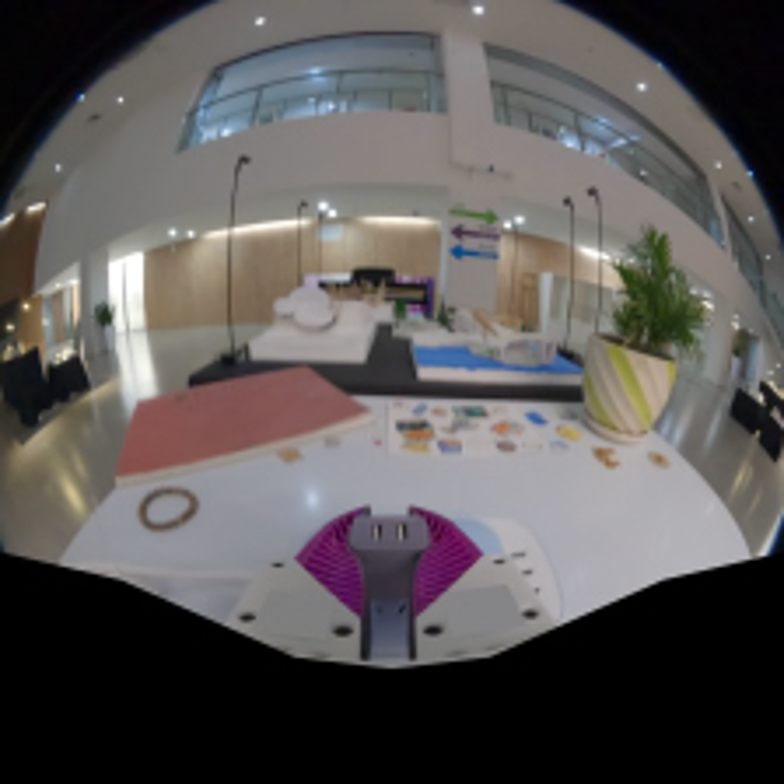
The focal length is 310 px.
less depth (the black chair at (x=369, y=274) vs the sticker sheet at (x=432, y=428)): The sticker sheet
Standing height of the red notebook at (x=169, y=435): 2.1 cm
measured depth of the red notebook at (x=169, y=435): 34.6 cm
